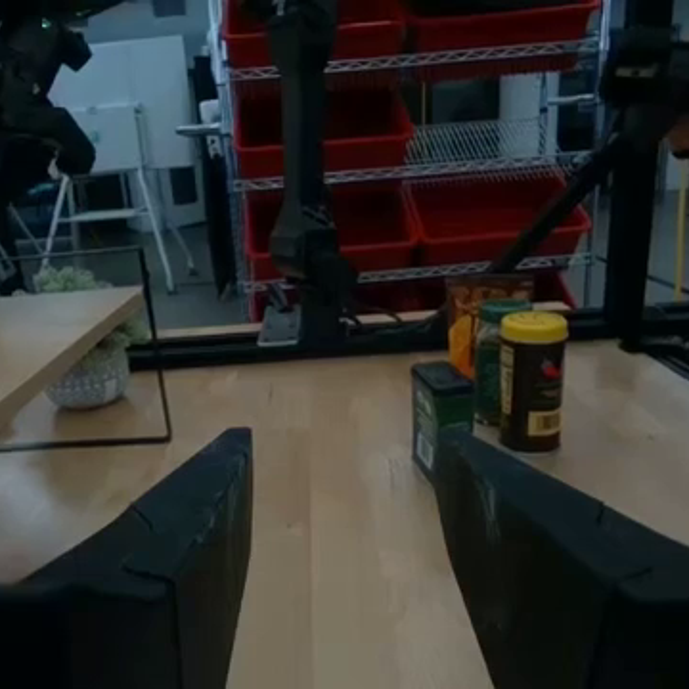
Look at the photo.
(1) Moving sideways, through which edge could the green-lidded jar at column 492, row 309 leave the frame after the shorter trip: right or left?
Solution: Right.
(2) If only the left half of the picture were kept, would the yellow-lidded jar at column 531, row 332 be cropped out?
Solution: Yes.
